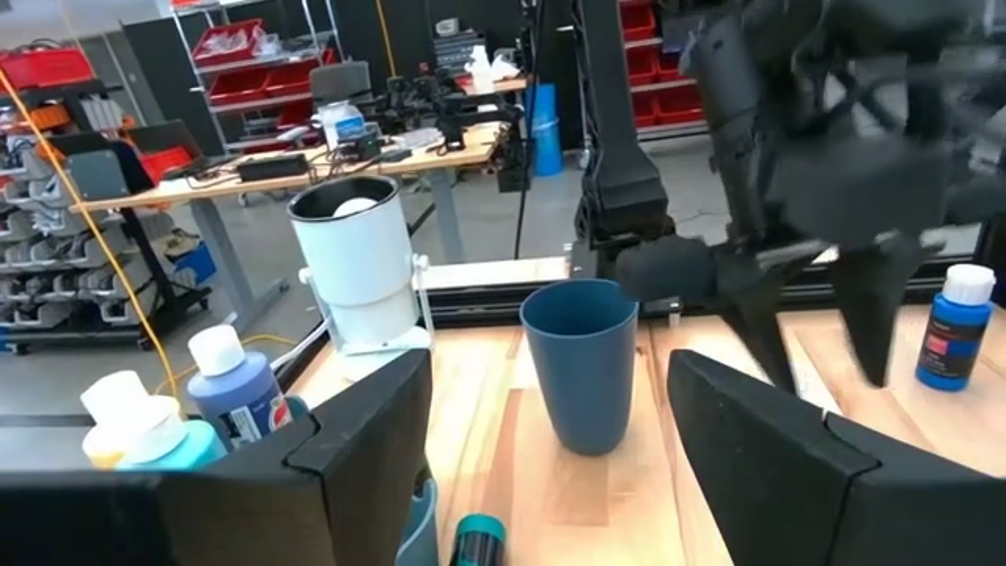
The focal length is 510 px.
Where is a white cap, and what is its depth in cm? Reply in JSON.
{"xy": [969, 285], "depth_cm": 37.3}
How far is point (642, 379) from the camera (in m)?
0.480
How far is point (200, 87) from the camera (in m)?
4.526
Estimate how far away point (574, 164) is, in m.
4.181
